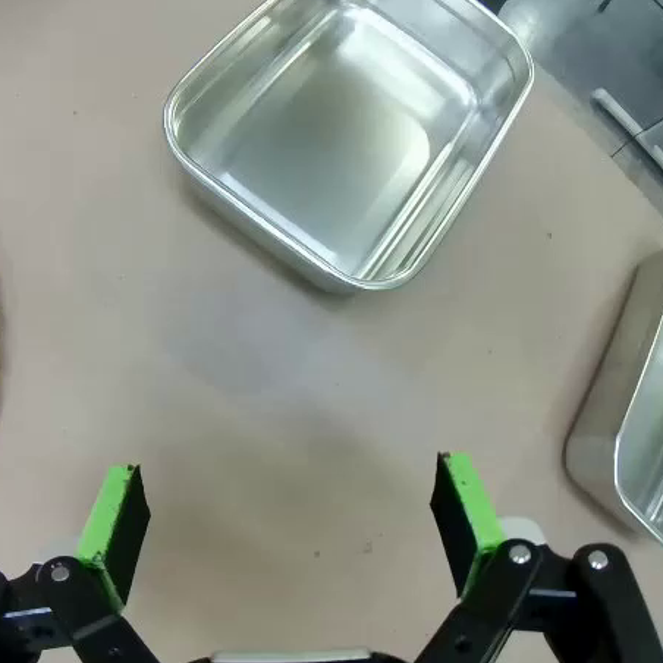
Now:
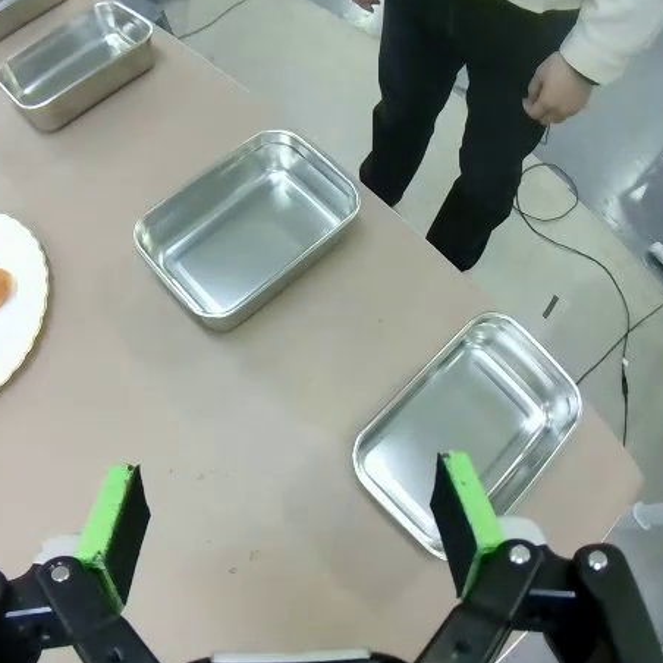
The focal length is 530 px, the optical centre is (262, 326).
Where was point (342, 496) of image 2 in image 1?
[553, 504]
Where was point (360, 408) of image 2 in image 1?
[557, 374]
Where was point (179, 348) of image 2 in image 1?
[275, 335]
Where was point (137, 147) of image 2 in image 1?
out of view
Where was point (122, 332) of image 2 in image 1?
[156, 326]
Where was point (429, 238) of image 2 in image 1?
hidden
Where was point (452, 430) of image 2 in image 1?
[649, 377]
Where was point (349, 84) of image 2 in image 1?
out of view
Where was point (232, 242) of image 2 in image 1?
[313, 127]
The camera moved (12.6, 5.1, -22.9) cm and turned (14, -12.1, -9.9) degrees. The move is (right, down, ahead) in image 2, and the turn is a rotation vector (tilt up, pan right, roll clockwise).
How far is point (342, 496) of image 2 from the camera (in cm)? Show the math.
Same point in image 1: (553, 504)
Lens distortion: too large to triangulate
Depth ≈ 41.7 cm
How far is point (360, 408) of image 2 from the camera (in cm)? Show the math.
Same point in image 1: (557, 374)
Lens distortion: too large to triangulate
Depth ≈ 44.2 cm
